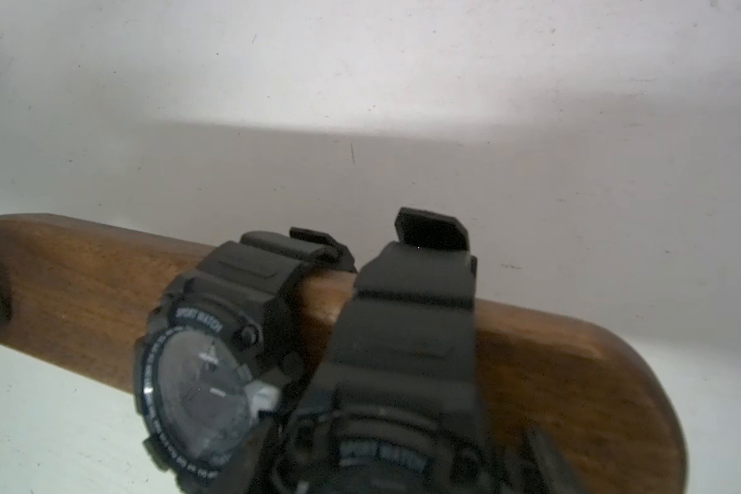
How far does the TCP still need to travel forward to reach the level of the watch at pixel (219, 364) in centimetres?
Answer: 1.5
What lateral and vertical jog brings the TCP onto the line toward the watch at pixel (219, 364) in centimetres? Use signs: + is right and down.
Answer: (-4.5, -0.8)
